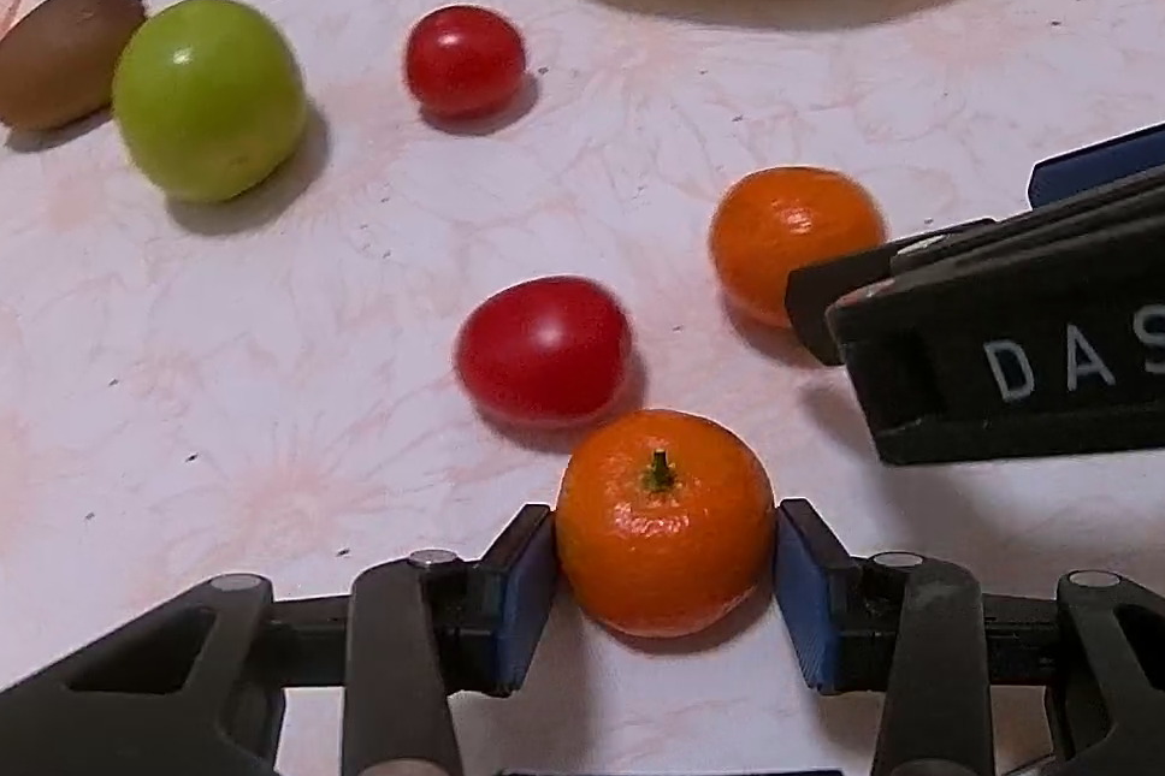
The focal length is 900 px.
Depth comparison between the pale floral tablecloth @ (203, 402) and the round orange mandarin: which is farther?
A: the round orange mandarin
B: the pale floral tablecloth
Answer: B
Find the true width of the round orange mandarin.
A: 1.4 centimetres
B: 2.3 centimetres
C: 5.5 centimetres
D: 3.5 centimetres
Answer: D
